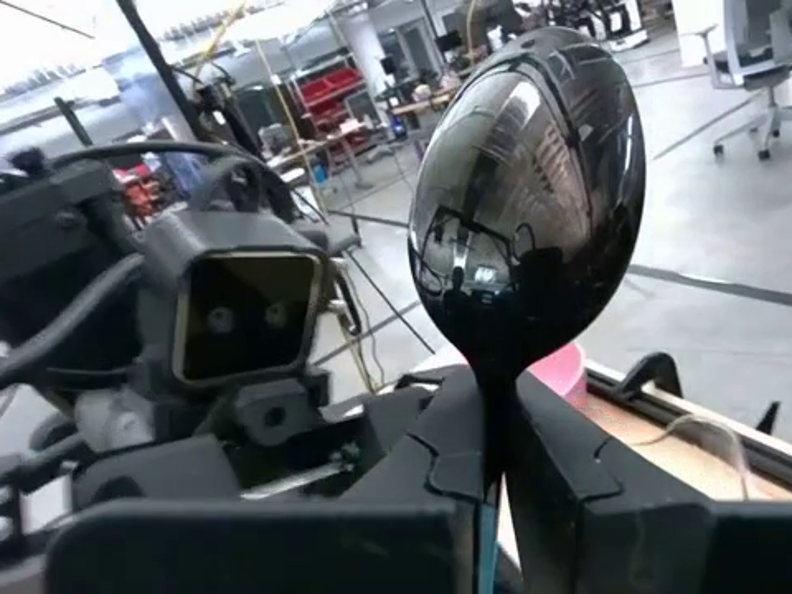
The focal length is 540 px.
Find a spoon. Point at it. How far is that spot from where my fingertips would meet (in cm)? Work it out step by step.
Where the fingertips would meet: pixel (494, 390), depth ≈ 10.9 cm
Spoon: pixel (528, 183), depth ≈ 8.6 cm
Forward = object depth - fingertip depth = 8.6 - 10.9 = -2.3 cm
Right of the fingertips ≈ 0.3 cm
Down from the fingertips ≈ -3.7 cm
Straight-line distance = sqrt(forward^2 + right^2 + down^2) = sqrt((-2.3)^2 + 0.3^2 + (-3.7)^2) = 4.4 cm
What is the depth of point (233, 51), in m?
5.129
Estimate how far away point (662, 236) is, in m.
2.920
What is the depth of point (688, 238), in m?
2.788
